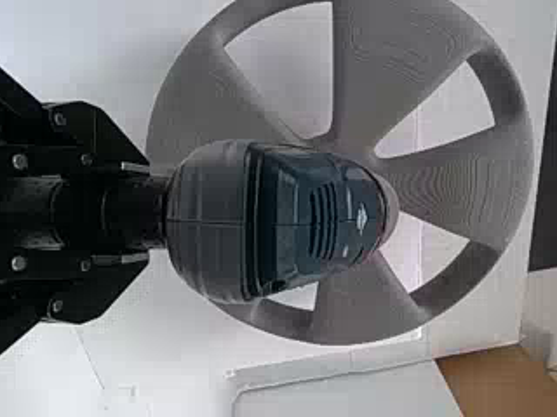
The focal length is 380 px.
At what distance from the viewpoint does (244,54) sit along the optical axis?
339 millimetres

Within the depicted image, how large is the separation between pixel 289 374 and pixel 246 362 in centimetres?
82.3

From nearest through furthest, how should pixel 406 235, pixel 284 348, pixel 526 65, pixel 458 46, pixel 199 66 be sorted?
pixel 458 46
pixel 199 66
pixel 406 235
pixel 284 348
pixel 526 65

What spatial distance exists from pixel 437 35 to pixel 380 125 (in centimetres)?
6.6

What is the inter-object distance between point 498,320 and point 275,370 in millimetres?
743

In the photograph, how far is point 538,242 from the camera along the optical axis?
1.14 m

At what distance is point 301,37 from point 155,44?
12.8 centimetres

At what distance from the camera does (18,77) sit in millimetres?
337

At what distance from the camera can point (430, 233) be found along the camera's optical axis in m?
1.05

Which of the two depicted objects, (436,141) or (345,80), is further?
(436,141)

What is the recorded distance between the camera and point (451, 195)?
0.871 ft

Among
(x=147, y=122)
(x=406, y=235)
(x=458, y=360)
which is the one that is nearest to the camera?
(x=147, y=122)

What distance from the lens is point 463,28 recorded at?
230mm

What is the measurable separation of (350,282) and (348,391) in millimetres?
1024

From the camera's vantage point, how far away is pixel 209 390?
0.93 meters

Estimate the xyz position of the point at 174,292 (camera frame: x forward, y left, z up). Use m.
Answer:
(0.413, 0.112, -0.092)

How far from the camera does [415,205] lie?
27.8 centimetres

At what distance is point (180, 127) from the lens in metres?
0.27

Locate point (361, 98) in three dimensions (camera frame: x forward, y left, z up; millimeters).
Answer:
(252, -56, 75)

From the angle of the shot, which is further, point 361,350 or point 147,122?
point 361,350

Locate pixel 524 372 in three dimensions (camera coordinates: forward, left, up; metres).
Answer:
(1.135, -0.780, -0.521)

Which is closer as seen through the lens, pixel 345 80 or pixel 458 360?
pixel 345 80

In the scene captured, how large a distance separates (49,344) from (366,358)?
1020mm
